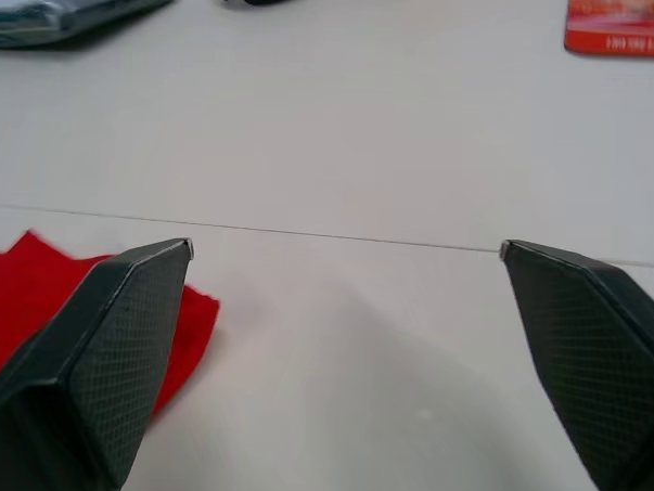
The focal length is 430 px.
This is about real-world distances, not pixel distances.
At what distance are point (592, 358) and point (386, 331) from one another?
0.280ft

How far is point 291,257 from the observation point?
0.187 metres

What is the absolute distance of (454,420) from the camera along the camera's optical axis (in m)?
0.117

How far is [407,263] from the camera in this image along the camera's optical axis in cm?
17.2

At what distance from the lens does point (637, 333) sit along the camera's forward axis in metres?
0.060

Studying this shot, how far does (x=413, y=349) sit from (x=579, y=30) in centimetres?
30.0

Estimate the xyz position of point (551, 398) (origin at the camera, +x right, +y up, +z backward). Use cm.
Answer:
(4.3, -2.9, -8.0)

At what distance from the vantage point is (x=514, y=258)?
0.096m

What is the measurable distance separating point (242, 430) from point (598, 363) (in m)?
0.100

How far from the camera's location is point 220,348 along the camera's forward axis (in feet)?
0.508

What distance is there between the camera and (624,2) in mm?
328

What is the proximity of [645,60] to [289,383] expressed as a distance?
31.2 centimetres

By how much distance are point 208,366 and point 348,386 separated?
5.0cm

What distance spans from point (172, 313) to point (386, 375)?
0.249 ft

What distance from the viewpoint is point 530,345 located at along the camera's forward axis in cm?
8.8

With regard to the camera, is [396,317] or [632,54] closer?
[396,317]

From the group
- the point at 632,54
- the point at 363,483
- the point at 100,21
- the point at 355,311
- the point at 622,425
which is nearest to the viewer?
the point at 622,425

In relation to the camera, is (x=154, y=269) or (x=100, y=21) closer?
(x=154, y=269)

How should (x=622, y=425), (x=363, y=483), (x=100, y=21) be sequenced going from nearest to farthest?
(x=622, y=425) < (x=363, y=483) < (x=100, y=21)

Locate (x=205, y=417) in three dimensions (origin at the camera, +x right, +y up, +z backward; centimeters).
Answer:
(-3.8, -5.4, -13.4)

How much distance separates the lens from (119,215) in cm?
22.0

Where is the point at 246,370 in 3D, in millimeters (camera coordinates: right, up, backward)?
(-28, -43, -147)

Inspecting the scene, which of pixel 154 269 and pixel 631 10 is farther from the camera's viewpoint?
pixel 631 10
